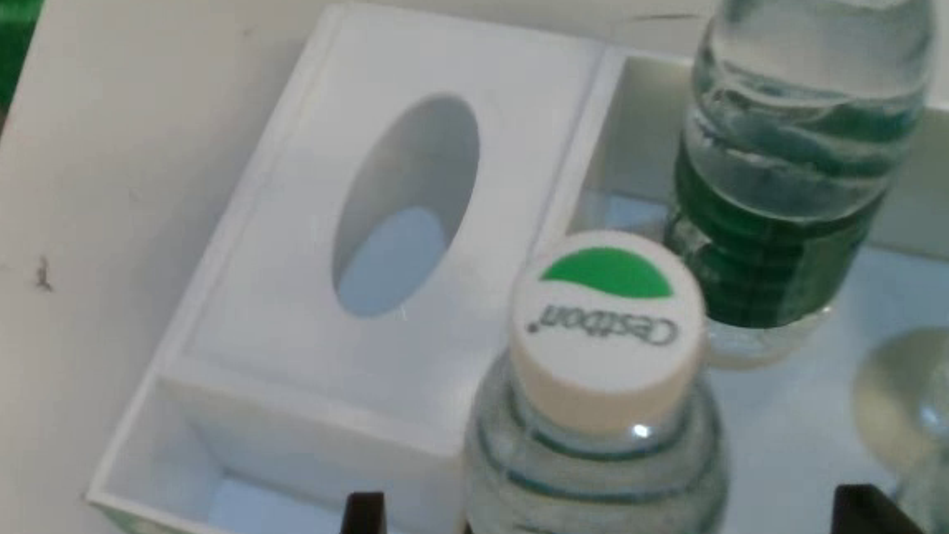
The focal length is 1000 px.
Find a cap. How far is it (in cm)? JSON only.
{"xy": [609, 314], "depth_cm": 16.4}
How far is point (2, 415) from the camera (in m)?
0.386
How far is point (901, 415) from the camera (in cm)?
34.1
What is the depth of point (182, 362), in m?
0.300
